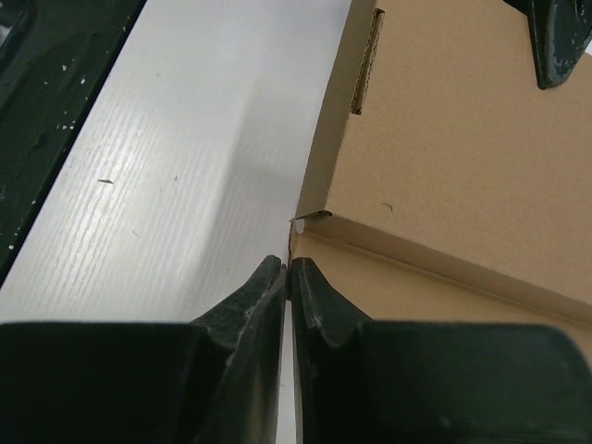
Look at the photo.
depth of the box at pixel (444,148) Approx. 5.8 inches.
What's the depth of the point at (548,119) in this frame? Approx. 6.7 inches.
I'd like the distance from the camera to the point at (378,147). Approx. 5.4 inches.
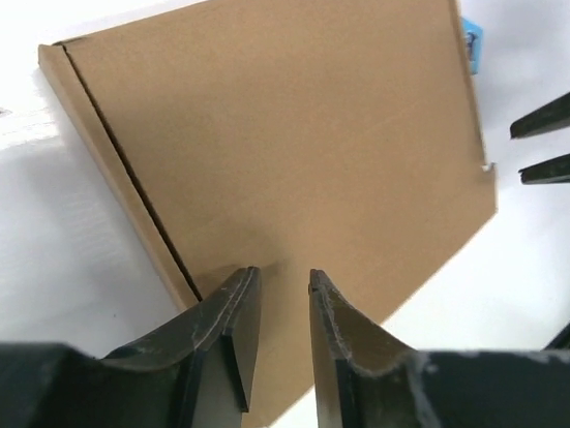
depth of the box at pixel (292,133) Approx. 6.6 inches.
What's the depth of the point at (330,148) in this frame? Approx. 7.1 inches.
I'd like the distance from the camera to the point at (301,381). Approx. 7.0 inches.
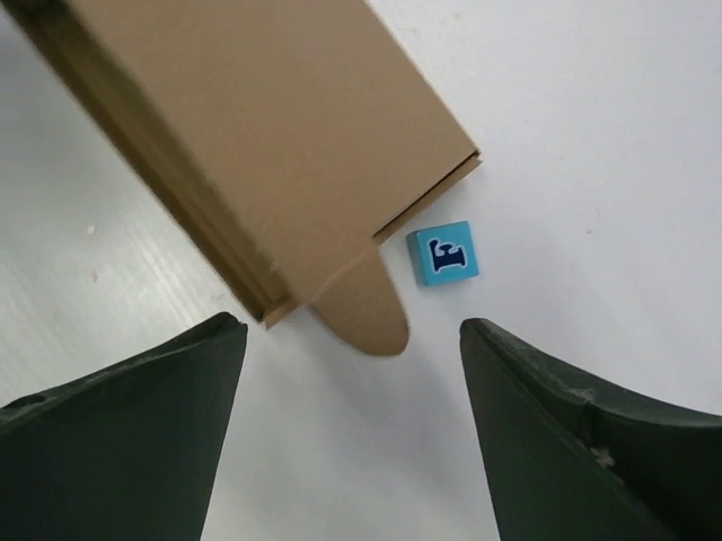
depth of the tiny blue cube at pixel (442,254) Approx. 8.7 inches.
What's the depth of the point at (527,157) in this frame? Approx. 9.7 inches.
I'd like the distance from the camera to the point at (328,498). Approx. 9.2 inches.
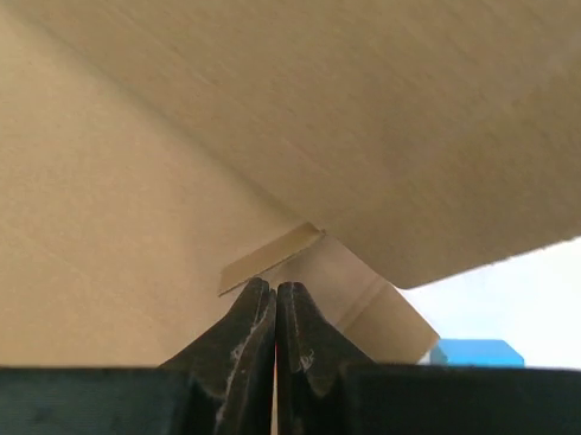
depth of the small blue cube at pixel (477,352) Approx. 6.7 inches.
What's the depth of the point at (29,245) in this frame? Approx. 7.1 inches.
I'd like the distance from the camera to the point at (18,331). Approx. 7.2 inches.
